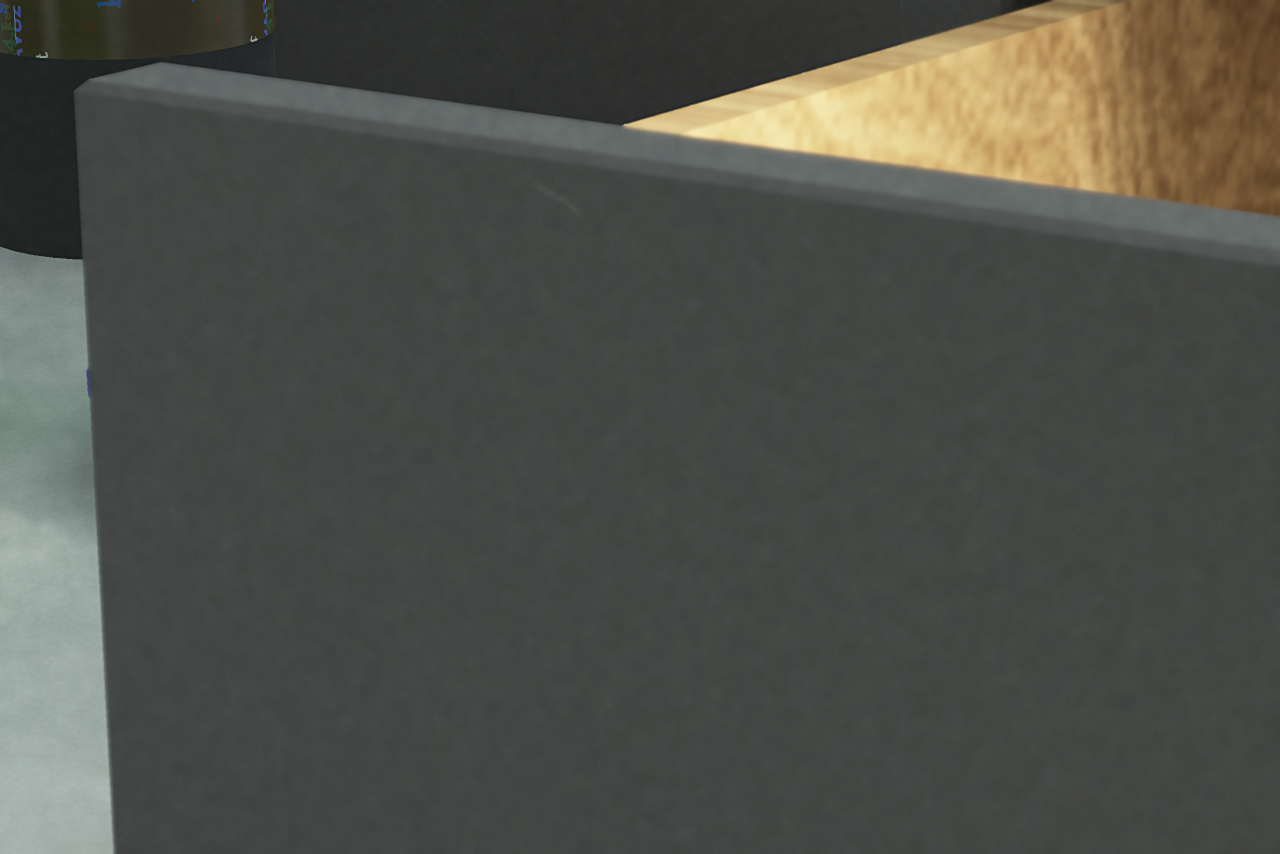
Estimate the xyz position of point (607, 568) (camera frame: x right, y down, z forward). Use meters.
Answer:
(-0.003, 0.012, 0.369)

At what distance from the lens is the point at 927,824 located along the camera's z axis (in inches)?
13.93

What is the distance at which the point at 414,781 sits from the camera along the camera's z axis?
1.274ft

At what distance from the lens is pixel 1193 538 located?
1.088 ft

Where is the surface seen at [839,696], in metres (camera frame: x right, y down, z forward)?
(0.017, 0.023, 0.356)

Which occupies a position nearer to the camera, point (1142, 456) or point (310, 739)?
point (1142, 456)

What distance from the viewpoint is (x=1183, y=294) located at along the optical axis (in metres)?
0.327

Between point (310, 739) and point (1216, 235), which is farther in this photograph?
point (310, 739)

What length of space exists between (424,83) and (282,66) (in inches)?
1.58

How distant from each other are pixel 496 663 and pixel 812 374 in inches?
1.86

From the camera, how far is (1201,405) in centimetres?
32.8

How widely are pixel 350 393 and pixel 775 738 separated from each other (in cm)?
5.3

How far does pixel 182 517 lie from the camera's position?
39.9cm

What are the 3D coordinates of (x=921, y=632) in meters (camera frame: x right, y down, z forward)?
(0.023, 0.017, 0.350)

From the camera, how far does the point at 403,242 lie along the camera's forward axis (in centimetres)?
37.4

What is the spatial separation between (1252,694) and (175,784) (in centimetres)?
12.1

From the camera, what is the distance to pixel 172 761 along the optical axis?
1.336 feet

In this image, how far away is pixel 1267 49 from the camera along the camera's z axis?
22.23 inches

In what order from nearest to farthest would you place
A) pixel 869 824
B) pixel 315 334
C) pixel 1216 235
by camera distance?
pixel 1216 235
pixel 869 824
pixel 315 334

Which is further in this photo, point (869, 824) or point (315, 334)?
point (315, 334)

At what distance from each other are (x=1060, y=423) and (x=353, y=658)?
3.27 inches

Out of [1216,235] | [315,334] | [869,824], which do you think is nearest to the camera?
[1216,235]
